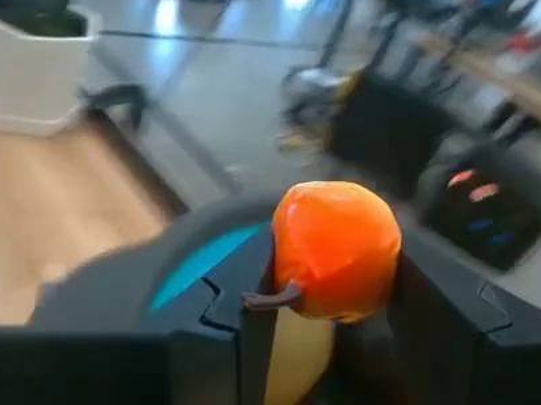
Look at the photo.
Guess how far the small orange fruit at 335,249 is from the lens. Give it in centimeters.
9 centimeters
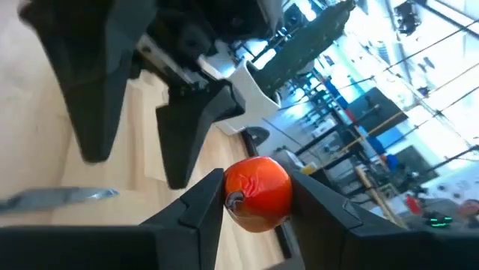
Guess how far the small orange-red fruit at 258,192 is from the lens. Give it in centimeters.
9 centimeters
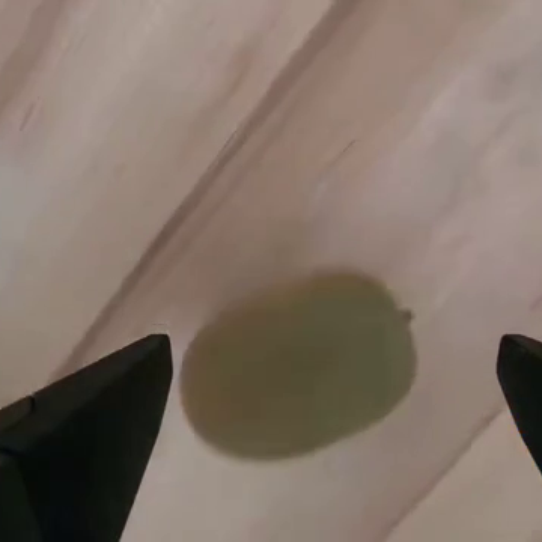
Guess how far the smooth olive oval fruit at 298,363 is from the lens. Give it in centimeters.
18 centimeters
